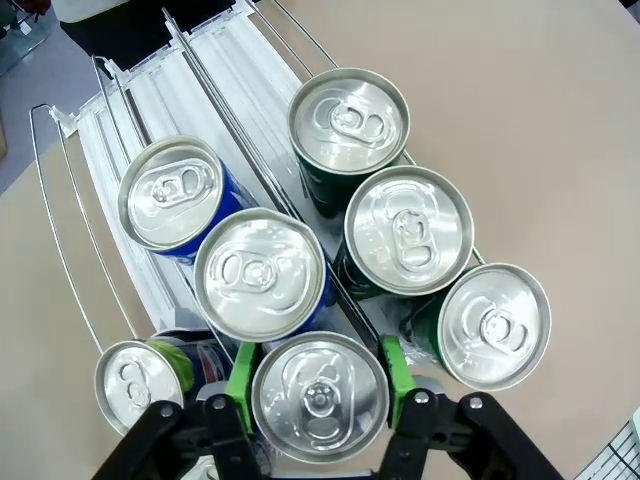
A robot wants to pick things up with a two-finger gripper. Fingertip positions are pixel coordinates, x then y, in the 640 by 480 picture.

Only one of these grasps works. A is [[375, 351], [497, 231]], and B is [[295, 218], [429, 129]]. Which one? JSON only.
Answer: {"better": "A", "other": "blocked"}

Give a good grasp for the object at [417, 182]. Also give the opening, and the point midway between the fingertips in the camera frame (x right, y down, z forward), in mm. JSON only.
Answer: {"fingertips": [[359, 326], [498, 236]], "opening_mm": 81, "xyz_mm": [52, 17, 160]}

